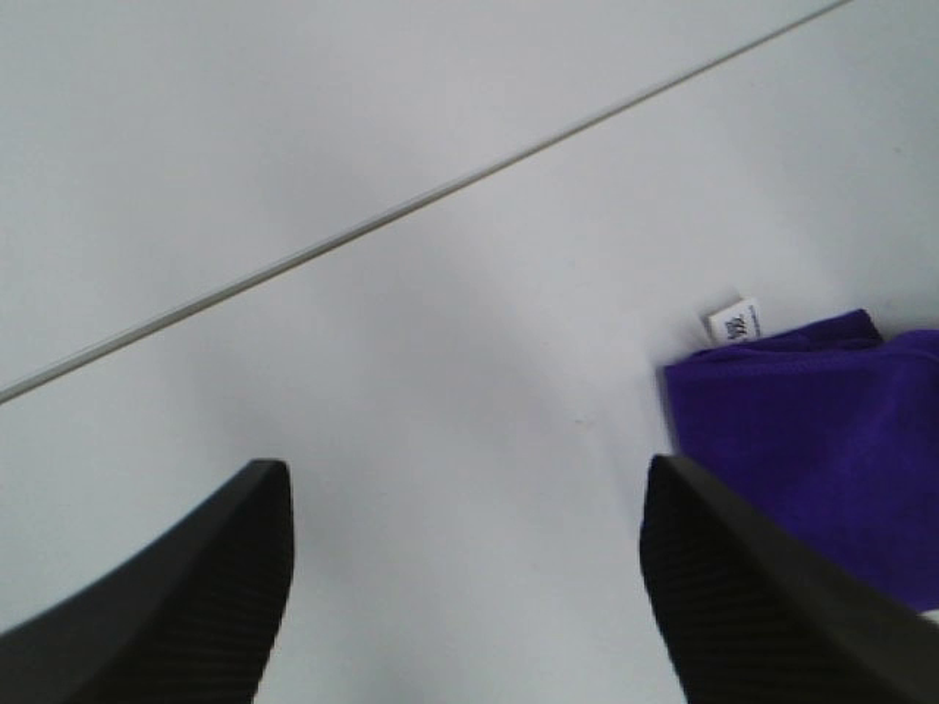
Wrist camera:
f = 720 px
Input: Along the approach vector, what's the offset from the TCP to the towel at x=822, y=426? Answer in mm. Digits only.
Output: 191
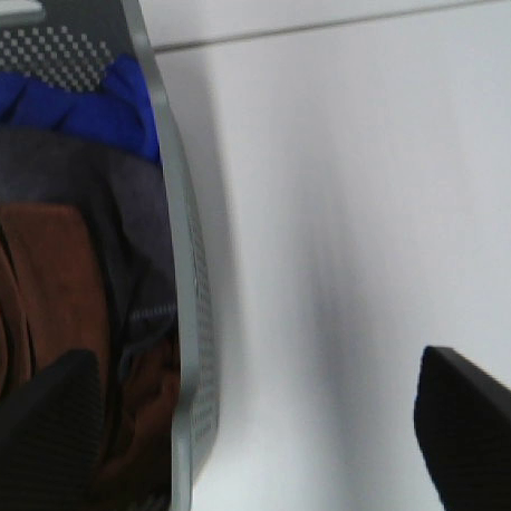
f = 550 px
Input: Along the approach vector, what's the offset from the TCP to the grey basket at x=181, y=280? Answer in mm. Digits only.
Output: 179
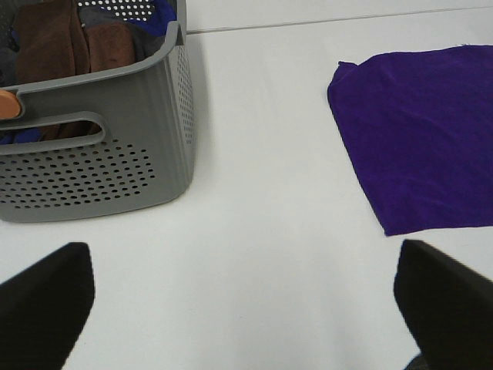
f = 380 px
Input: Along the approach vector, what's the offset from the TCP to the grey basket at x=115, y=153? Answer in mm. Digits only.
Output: 240
